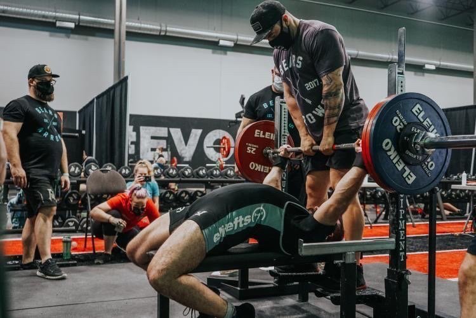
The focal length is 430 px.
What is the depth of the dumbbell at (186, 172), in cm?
594.5
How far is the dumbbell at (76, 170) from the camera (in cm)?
492.2
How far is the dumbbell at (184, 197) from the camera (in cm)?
594.5
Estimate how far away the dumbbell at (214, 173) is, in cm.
614.5
